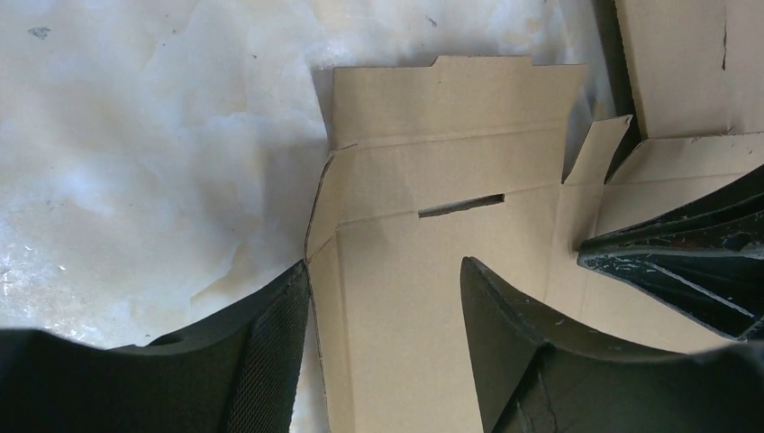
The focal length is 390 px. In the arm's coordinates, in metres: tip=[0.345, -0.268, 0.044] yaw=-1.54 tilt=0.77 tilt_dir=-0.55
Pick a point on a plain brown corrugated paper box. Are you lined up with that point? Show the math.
Plain brown corrugated paper box: at (450, 128)
Going straight down, the gripper lands at: (358, 246)
Gap right in the picture ~ 0.043 m
Gap up in the picture ~ 0.052 m
Picture right, in the arm's axes = (cos(yaw), sin(yaw)) = (cos(-1.54), sin(-1.54)) = (0.031, -1.000)
Picture up, in the arm's axes = (-sin(yaw), cos(yaw)) = (1.000, 0.031)
Move = gap right * picture right + gap up * picture up = 0.043 * (0.031, -1.000) + 0.052 * (1.000, 0.031) = (0.053, -0.041) m
New position = tip + move = (0.345, -0.268) + (0.053, -0.041) = (0.398, -0.309) m
Length of the move = sqrt(0.053**2 + (-0.041)**2) = 0.067 m
Lined up (within 0.02 m)? 0.067 >= 0.02, so no
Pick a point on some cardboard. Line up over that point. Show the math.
Cardboard: at (691, 38)
Going straight down, the gripper lands at: (358, 246)
Gap right in the picture ~ 0.171 m
Gap up in the picture ~ 0.097 m
Picture right, in the arm's axes = (cos(yaw), sin(yaw)) = (cos(-1.54), sin(-1.54)) = (0.031, -1.000)
Picture up, in the arm's axes = (-sin(yaw), cos(yaw)) = (1.000, 0.031)
Move = gap right * picture right + gap up * picture up = 0.171 * (0.031, -1.000) + 0.097 * (1.000, 0.031) = (0.102, -0.168) m
New position = tip + move = (0.345, -0.268) + (0.102, -0.168) = (0.447, -0.436) m
Length of the move = sqrt(0.102**2 + (-0.168)**2) = 0.197 m
Lined up before moving (within 0.02 m)? 0.197 >= 0.02, so no
